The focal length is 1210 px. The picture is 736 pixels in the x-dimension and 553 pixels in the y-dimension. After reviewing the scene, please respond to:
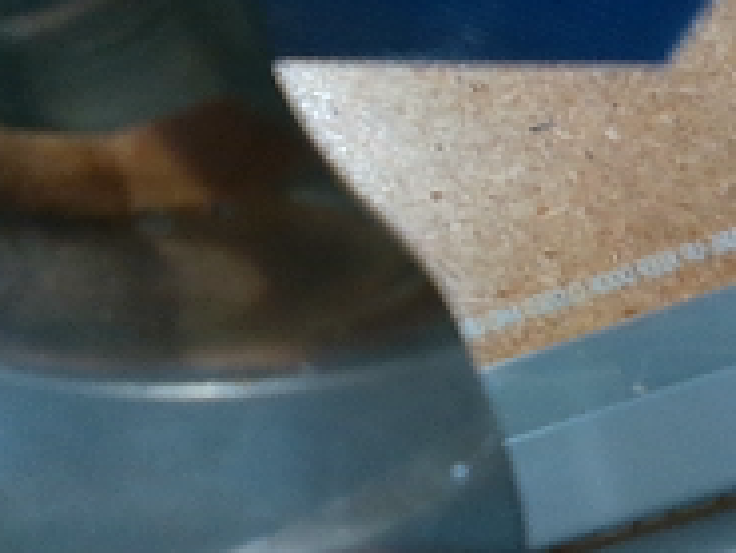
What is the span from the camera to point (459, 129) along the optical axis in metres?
0.214

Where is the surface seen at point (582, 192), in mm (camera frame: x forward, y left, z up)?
(211, -37, 15)

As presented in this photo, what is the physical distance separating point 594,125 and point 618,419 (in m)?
0.078

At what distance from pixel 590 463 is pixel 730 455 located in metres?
0.016

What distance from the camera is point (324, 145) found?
21.9 cm

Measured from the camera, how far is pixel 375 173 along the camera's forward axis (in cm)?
21.8

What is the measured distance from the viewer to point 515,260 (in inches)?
8.45

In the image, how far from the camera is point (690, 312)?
0.146m

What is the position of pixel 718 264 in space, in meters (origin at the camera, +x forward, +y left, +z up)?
(0.208, -0.060, 0.002)

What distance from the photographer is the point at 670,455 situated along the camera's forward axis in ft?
0.468

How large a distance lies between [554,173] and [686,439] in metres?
0.079

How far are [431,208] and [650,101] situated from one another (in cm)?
4.2

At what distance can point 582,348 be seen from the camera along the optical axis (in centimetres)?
14.9

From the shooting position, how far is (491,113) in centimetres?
21.3

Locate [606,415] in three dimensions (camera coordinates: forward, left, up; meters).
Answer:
(0.146, -0.029, -0.017)

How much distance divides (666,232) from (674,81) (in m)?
0.026

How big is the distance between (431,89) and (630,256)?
4.5 centimetres

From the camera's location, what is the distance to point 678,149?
208 millimetres
